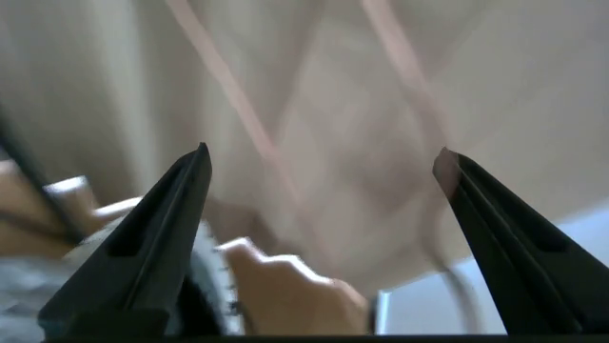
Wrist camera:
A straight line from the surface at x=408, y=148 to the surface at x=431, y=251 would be 395 millimetres long.
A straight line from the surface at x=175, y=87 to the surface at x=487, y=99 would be 487 millimetres long.
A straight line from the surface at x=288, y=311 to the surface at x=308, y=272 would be 146 millimetres long.
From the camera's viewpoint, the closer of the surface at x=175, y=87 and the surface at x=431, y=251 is the surface at x=175, y=87.
